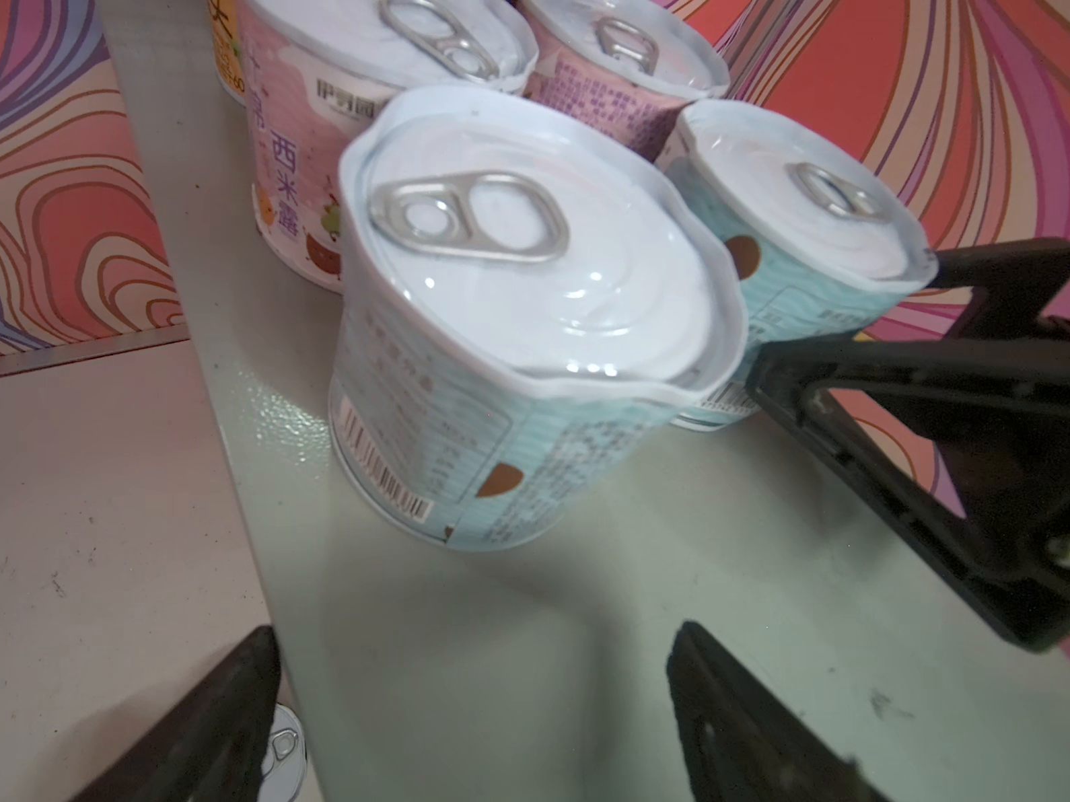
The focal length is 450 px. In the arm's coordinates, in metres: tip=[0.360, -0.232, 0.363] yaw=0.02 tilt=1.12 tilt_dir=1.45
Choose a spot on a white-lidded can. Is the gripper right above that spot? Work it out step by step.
White-lidded can: pixel (546, 315)
Where the gripper would land: (464, 660)
Error right in the image ≈ -0.004 m
Error up in the image ≈ 0.035 m
Image right, in the arm's axes = (cos(yaw), sin(yaw)) = (cos(0.02), sin(0.02)) = (1.000, 0.020)
Image up, in the arm's axes = (-sin(yaw), cos(yaw)) = (-0.020, 1.000)
Move = error right * image right + error up * image up = -0.004 * (1.000, 0.020) + 0.035 * (-0.020, 1.000) = (-0.005, 0.035) m
Target = tip + move = (0.360, -0.232) + (-0.005, 0.035) = (0.355, -0.197) m
Distance to move = sqrt((-0.005)^2 + 0.035^2) = 0.035 m
Lined up (within 0.02 m)? 0.035 >= 0.02, so no
